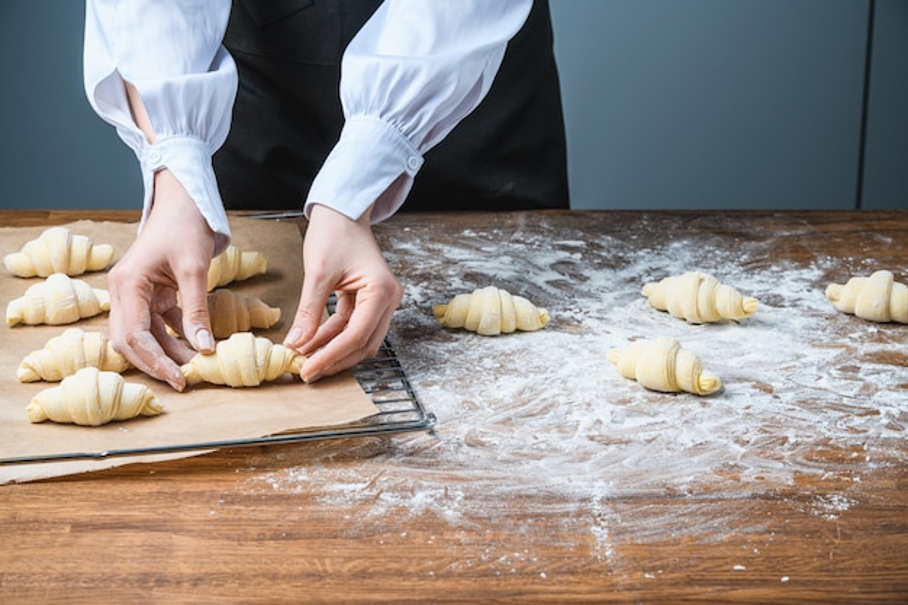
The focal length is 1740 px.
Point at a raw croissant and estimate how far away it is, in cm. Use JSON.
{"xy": [93, 399], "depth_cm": 129.6}
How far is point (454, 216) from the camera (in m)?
1.877
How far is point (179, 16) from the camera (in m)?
1.530
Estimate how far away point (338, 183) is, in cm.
144.8
